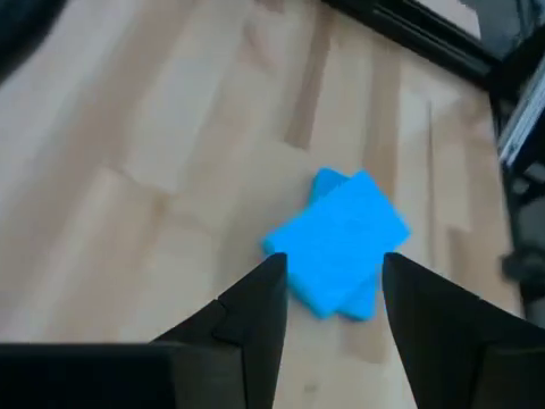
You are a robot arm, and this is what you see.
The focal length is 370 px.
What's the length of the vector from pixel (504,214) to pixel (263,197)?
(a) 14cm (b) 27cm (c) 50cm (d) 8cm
(b) 27cm
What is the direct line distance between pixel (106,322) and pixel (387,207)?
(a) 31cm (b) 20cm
(b) 20cm
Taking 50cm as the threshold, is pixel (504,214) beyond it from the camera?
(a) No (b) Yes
(a) No
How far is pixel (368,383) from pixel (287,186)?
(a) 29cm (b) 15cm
(b) 15cm
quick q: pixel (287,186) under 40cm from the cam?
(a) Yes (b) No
(a) Yes
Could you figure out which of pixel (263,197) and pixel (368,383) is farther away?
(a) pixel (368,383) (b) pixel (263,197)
(b) pixel (263,197)
